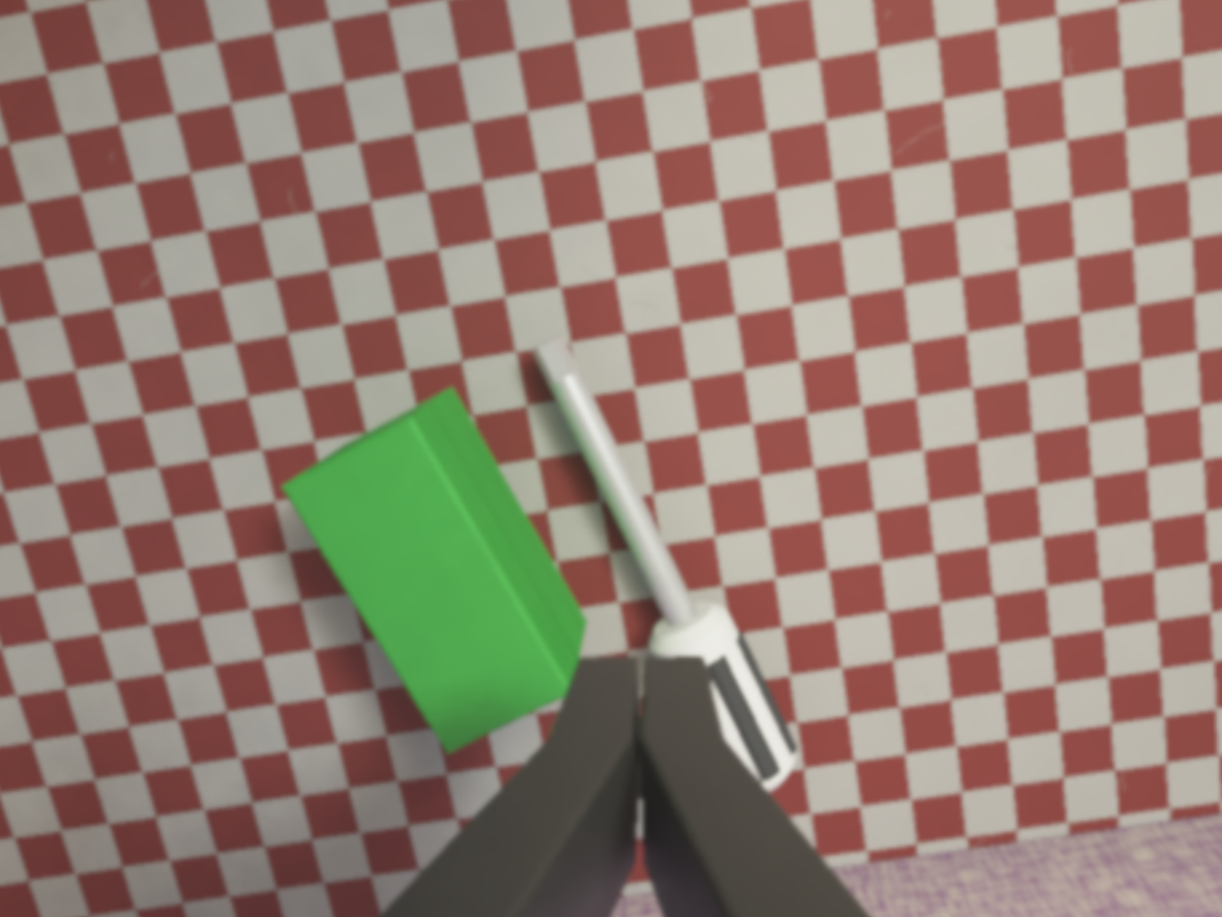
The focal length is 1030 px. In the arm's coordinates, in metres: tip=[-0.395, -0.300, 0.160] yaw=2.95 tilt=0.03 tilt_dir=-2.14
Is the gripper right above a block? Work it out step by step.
Block: pixel (445, 570)
Spot straight below the gripper: (651, 528)
Error right in the image ≈ -0.047 m
Error up in the image ≈ 0.000 m
Image right, in the arm's axes = (cos(yaw), sin(yaw)) = (cos(2.95), sin(2.95)) = (-0.982, 0.190)
Image up, in the arm's axes = (-sin(yaw), cos(yaw)) = (-0.190, -0.982)
Move = error right · image right + error up · image up = -0.047 · (-0.982, 0.190) + 0.000 · (-0.190, -0.982) = (0.046, -0.009) m
New position = tip + move = (-0.395, -0.300) + (0.046, -0.009) = (-0.349, -0.309) m
Distance to move = √(0.046² + (-0.009)²) = 0.047 m
Lined up (within 0.02 m)? 0.047 ≥ 0.02, so no
